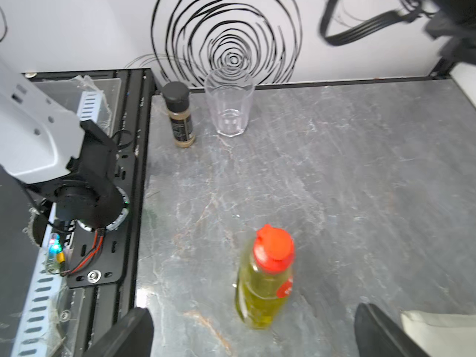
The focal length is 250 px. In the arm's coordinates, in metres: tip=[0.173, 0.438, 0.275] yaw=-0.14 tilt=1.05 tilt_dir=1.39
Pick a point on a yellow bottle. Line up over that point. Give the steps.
Yellow bottle: pixel (264, 282)
Where the gripper would land: (238, 342)
Gap right in the picture ~ 0.014 m
Gap up in the picture ~ 0.030 m
Picture right, in the arm's axes = (cos(yaw), sin(yaw)) = (cos(-0.14), sin(-0.14)) = (0.990, -0.140)
Picture up, in the arm's axes = (-sin(yaw), cos(yaw)) = (0.140, 0.990)
Move = gap right * picture right + gap up * picture up = 0.014 * (0.990, -0.140) + 0.030 * (0.140, 0.990) = (0.018, 0.028) m
Target = tip + move = (0.173, 0.438) + (0.018, 0.028) = (0.191, 0.466) m
Distance to move = sqrt(0.018**2 + 0.028**2) = 0.033 m
Lined up already (within 0.02 m)? 0.033 >= 0.02, so no
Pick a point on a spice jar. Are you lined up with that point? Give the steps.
Spice jar: pixel (176, 92)
Where the gripper would land: (238, 342)
Gap right in the picture ~ -0.110 m
Gap up in the picture ~ 0.292 m
Picture right, in the arm's axes = (cos(yaw), sin(yaw)) = (cos(-0.14), sin(-0.14)) = (0.990, -0.140)
Picture up, in the arm's axes = (-sin(yaw), cos(yaw)) = (0.140, 0.990)
Move = gap right * picture right + gap up * picture up = -0.110 * (0.990, -0.140) + 0.292 * (0.140, 0.990) = (-0.068, 0.304) m
Target = tip + move = (0.173, 0.438) + (-0.068, 0.304) = (0.105, 0.742) m
Distance to move = sqrt((-0.068)**2 + 0.304**2) = 0.312 m
Lined up (within 0.02 m)? 0.312 >= 0.02, so no
